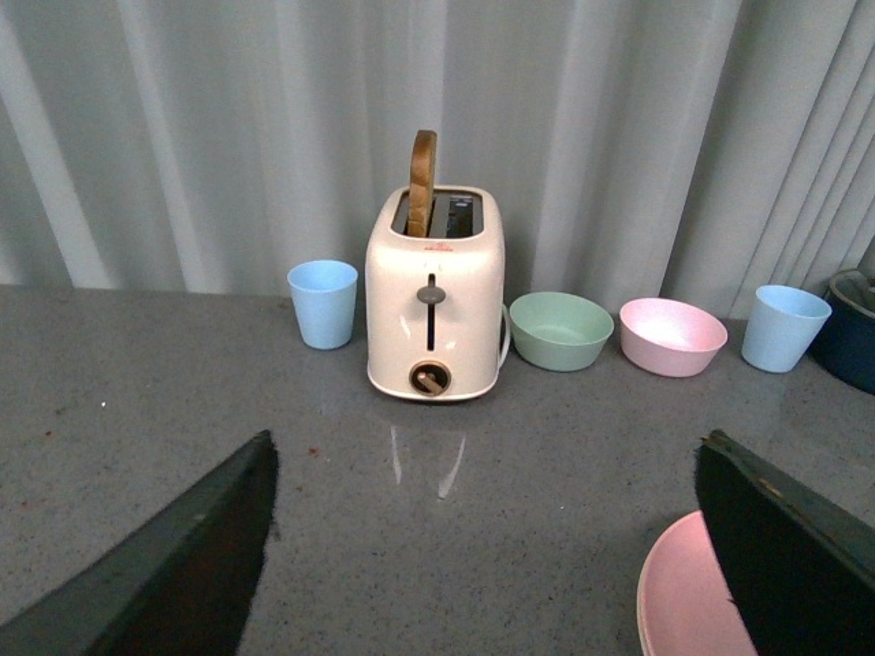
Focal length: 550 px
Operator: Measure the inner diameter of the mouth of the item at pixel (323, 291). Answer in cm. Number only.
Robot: 7.6
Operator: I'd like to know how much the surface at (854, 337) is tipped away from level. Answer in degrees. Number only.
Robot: 88
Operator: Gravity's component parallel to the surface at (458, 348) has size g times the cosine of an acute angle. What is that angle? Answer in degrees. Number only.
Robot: 1
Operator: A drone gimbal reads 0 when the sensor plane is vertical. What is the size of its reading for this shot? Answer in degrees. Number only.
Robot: 30
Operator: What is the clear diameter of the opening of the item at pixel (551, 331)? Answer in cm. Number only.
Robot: 11.8
